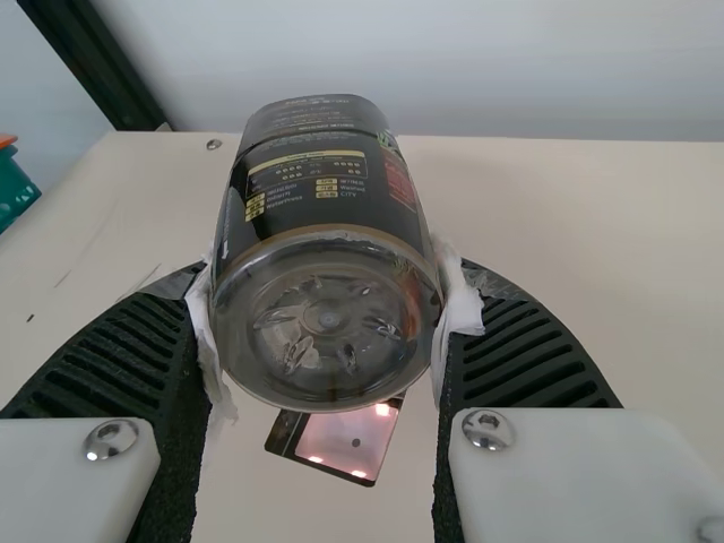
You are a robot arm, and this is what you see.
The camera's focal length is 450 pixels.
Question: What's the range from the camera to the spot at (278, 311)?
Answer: 10.1 cm.

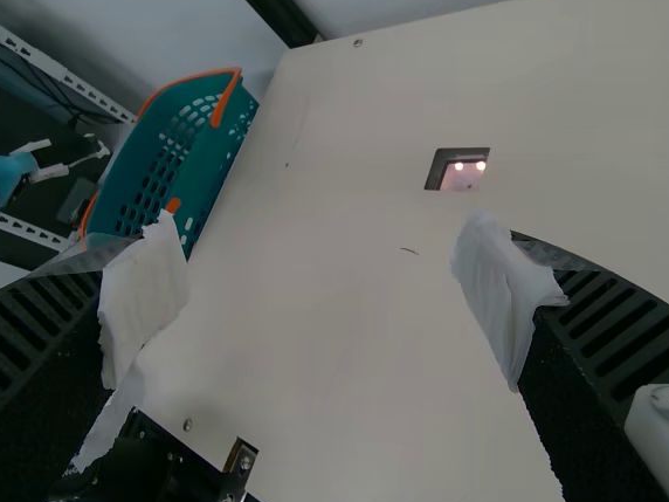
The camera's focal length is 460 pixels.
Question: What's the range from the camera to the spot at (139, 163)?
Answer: 88.5 cm.

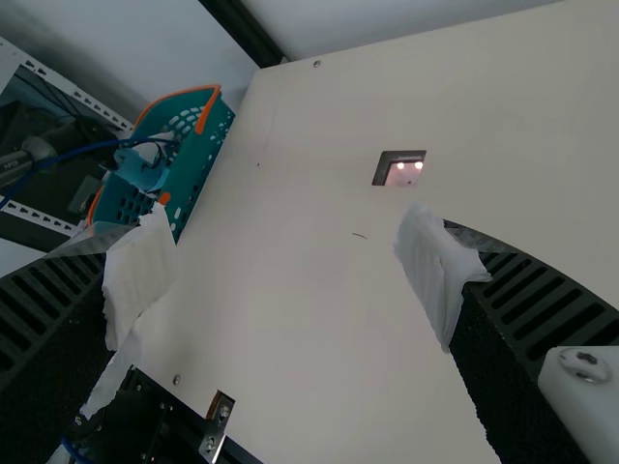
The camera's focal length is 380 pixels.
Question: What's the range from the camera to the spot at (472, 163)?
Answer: 42.0 cm.

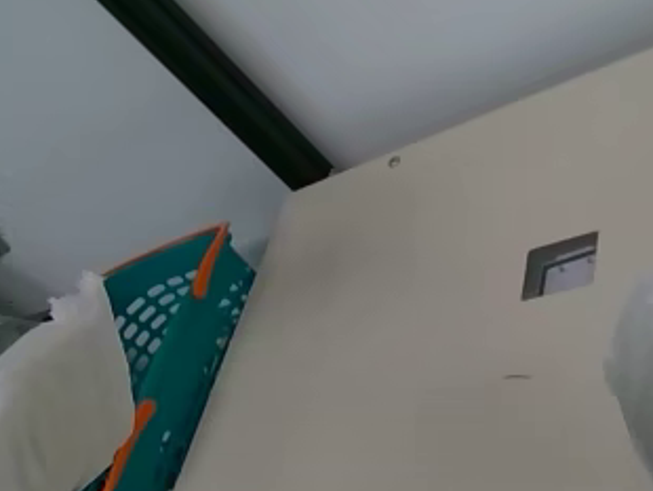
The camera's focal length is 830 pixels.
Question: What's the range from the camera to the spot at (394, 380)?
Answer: 66.5 cm.

